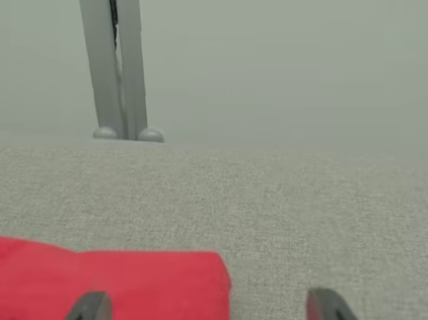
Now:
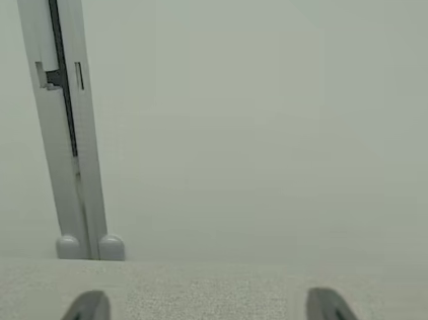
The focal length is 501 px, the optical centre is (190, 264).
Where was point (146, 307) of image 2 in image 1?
[202, 182]
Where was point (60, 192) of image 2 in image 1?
[99, 78]
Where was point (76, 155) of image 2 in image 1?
[117, 35]
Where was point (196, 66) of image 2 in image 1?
out of view
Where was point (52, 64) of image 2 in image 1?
out of view
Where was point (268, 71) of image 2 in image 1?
out of view
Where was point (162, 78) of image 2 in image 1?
out of view
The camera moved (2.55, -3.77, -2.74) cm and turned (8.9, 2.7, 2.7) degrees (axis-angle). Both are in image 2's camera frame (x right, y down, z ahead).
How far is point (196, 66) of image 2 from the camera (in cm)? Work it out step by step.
In image 1: out of view, so can't triangulate
Depth by eye ≈ 66.1 cm
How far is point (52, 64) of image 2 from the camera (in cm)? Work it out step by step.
In image 1: out of view, so can't triangulate
Depth by eye ≈ 67.6 cm
